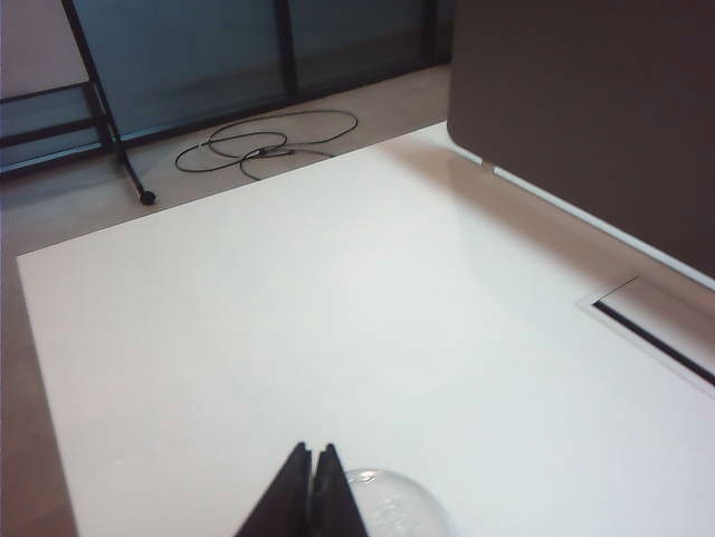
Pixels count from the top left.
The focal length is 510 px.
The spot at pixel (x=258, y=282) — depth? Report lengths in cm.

Estimated at 65.6 centimeters.

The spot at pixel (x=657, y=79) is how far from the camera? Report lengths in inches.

Looks like 22.3 inches.

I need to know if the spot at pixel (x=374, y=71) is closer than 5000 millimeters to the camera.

yes

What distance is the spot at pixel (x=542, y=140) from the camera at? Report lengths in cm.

The spot at pixel (x=542, y=140) sits about 73.6 centimeters away.

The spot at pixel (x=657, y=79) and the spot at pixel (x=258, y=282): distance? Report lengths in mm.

Just about 522 millimeters.

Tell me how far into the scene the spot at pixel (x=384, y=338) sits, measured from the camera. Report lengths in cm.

The camera is 57.3 centimeters from the spot at pixel (x=384, y=338).

